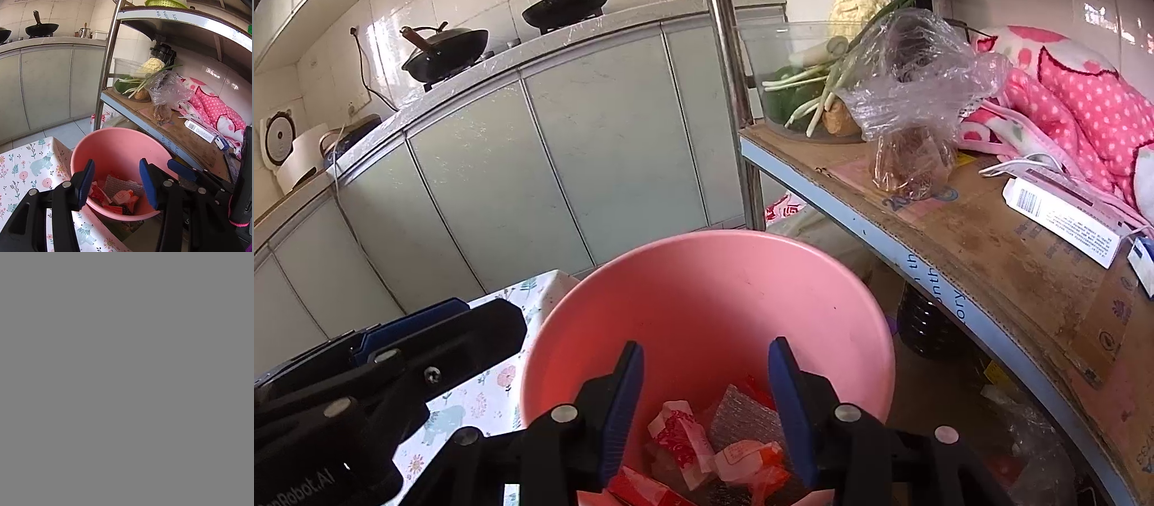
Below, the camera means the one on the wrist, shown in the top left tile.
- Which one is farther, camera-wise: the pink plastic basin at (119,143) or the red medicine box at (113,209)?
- The pink plastic basin
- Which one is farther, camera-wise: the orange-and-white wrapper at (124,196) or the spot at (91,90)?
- The spot at (91,90)
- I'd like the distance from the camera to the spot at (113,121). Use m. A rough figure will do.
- Approx. 0.59 m
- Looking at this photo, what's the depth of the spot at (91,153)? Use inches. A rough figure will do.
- Approx. 11 in
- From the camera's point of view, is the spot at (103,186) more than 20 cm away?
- Yep
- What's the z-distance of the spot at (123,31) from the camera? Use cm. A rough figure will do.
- Approx. 80 cm
